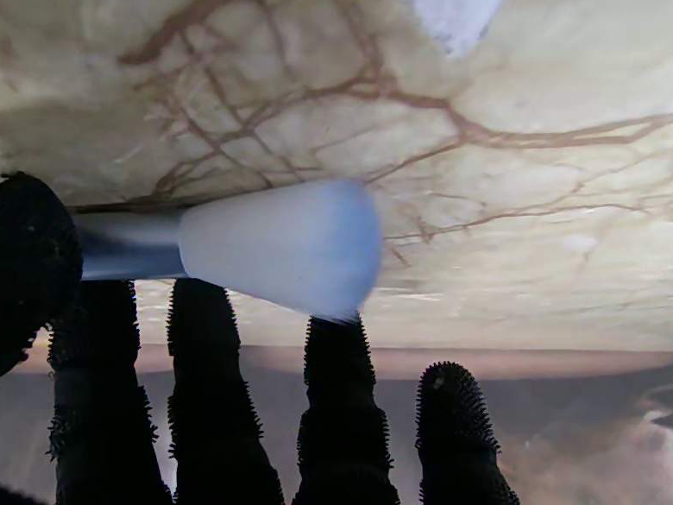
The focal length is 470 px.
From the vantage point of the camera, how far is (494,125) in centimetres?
7.0

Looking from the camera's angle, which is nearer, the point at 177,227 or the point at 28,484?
the point at 177,227

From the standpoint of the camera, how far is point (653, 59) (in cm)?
5.9

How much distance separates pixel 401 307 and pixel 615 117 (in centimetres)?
16.2

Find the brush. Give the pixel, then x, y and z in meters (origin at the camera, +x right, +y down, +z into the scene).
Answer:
(279,245), at (-0.011, -0.001, 0.089)

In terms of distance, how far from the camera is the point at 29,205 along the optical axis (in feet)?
0.23

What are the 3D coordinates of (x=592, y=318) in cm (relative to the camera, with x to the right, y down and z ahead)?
(12.5, 3.4, 26.0)

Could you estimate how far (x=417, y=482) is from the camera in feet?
1.38

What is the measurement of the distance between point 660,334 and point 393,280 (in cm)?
24.2

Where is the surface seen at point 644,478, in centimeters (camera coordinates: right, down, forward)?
(24.0, 18.0, 41.2)

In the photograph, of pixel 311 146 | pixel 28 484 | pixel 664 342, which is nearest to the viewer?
pixel 311 146

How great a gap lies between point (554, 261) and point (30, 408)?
0.53 metres

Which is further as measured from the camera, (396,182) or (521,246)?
(521,246)

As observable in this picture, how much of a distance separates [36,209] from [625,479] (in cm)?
47.7

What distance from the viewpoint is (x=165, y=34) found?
0.05 m

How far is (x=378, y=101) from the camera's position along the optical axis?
0.206 ft

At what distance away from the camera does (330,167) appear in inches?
3.17

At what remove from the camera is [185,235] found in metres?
0.10
